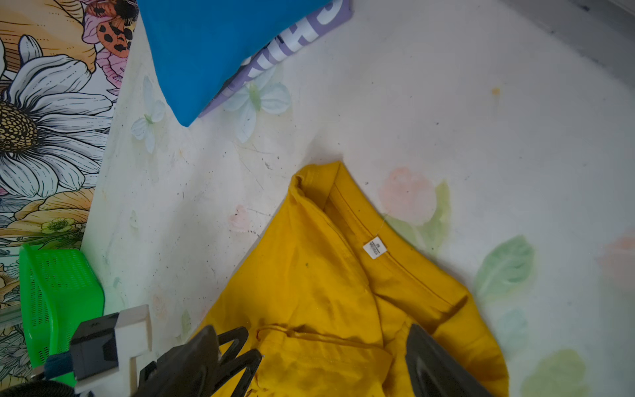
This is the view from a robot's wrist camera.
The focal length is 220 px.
Depth reading at the collar at x=395, y=265?
Answer:
0.190 metres
Is the separation between the spot at pixel x=487, y=105 and the camera under 0.12 metres? Answer yes or no.
Answer:
No
Compute the depth of the spot at pixel x=194, y=275 in camera coordinates.
Answer:
0.347 metres
